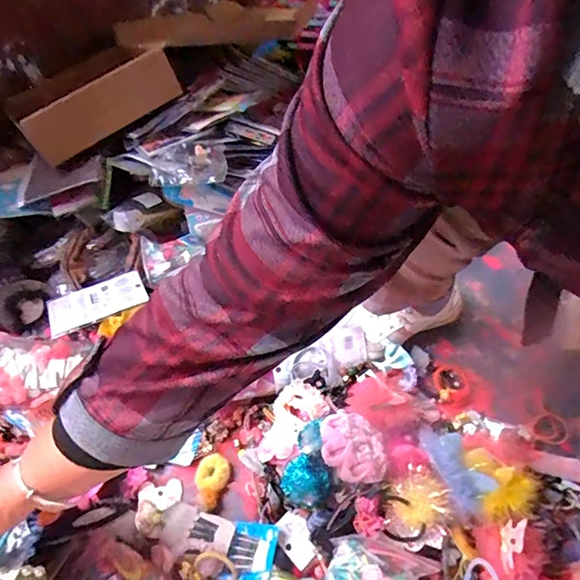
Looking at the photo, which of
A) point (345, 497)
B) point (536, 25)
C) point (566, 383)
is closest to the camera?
point (536, 25)

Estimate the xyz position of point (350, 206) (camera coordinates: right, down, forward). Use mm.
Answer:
(30, -41, 223)

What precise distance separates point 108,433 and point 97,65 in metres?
1.007

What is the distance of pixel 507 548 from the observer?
47.5cm

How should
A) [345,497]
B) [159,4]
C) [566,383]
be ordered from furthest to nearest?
[159,4] → [566,383] → [345,497]

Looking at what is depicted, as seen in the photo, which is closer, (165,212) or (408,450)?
(408,450)

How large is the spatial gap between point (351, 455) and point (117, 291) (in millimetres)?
428

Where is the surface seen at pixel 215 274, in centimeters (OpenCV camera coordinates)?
(-4.5, -0.9, 27.1)

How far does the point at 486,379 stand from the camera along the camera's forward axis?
0.669 metres

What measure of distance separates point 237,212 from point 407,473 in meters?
0.406

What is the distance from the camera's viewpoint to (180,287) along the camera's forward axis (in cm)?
30.1

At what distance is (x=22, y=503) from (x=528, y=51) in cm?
45.7

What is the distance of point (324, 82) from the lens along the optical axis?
0.201 meters

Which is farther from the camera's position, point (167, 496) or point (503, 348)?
point (503, 348)

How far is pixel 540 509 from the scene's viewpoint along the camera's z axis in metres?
0.540

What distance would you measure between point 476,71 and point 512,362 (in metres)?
0.624

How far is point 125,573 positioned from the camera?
1.634 feet

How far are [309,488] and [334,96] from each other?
1.466 ft

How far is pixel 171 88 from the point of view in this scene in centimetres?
137.7

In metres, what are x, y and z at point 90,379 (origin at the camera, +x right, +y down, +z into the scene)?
(-0.144, 0.064, 0.326)

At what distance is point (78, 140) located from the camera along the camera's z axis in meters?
1.256

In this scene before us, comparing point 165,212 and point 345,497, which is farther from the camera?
point 165,212

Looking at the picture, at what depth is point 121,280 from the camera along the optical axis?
28.15 inches
